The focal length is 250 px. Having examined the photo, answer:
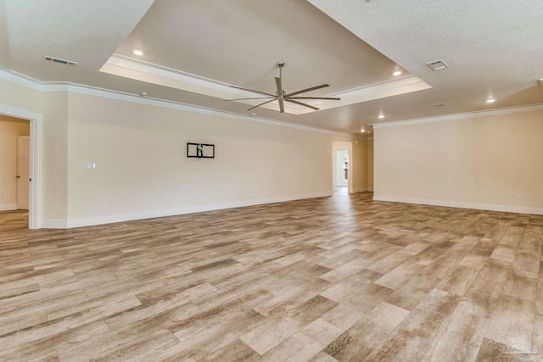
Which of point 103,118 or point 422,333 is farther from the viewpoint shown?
point 103,118

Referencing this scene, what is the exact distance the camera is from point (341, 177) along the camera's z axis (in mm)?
15711

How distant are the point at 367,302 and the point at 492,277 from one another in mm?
1563

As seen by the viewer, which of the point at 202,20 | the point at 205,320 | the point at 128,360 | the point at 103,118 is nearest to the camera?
the point at 128,360

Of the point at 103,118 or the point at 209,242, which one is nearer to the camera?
the point at 209,242

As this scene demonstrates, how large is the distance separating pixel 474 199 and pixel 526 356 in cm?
698

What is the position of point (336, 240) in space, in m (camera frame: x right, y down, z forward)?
(1.02, 0.94, 3.99)

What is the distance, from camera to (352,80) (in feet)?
17.2

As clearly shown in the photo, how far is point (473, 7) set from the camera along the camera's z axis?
8.12 ft

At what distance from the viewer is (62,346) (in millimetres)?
1629

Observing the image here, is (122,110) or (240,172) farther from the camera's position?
(240,172)

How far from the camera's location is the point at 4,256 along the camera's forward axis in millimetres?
3279

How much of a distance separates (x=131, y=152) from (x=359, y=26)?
4.98 meters

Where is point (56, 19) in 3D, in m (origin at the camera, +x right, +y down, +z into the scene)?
(-2.33, -1.75, 2.74)

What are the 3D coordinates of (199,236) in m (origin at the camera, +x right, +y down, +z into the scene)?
(-1.21, 0.93, 4.27)

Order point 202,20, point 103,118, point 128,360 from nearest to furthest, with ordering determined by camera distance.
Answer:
point 128,360
point 202,20
point 103,118

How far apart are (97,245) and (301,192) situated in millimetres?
6652

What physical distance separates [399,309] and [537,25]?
3.38 metres

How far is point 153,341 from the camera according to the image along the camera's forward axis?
1.67 meters

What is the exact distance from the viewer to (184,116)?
631 centimetres

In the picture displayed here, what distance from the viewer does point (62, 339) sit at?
1.70 metres

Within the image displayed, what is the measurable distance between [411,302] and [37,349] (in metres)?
2.72

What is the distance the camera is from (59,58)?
3.67 meters
